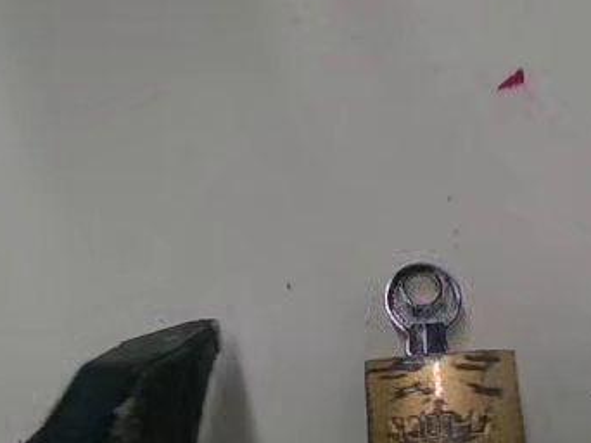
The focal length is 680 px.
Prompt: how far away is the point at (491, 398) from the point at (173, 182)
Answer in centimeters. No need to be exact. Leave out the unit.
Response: 7

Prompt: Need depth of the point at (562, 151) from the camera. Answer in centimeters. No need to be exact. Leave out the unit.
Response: 12

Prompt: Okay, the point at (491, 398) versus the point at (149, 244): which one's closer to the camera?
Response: point at (491, 398)

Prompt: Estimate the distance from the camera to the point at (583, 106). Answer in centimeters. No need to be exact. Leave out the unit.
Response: 13

